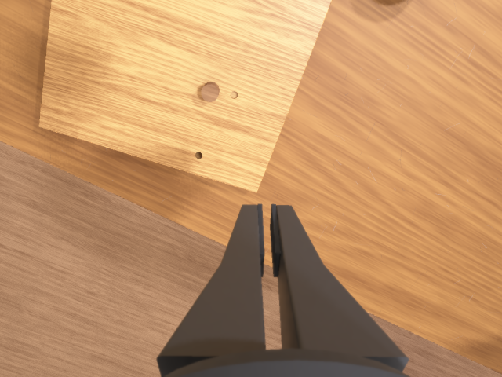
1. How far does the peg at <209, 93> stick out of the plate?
1.5 centimetres
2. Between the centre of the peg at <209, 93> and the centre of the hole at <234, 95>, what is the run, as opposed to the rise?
2.1 centimetres
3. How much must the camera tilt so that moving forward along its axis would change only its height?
25°
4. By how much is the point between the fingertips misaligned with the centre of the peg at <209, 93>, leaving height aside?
4.5 centimetres
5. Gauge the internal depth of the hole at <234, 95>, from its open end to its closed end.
0.3 centimetres
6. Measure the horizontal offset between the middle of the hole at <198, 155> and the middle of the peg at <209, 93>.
6.3 centimetres
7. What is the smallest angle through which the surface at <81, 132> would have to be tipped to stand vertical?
90°
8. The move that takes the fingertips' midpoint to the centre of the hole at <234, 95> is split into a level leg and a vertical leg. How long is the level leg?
2.7 centimetres
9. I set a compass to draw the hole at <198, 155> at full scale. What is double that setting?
0.7 centimetres
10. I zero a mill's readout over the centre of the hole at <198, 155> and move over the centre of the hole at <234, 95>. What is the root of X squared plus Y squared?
6.6 centimetres
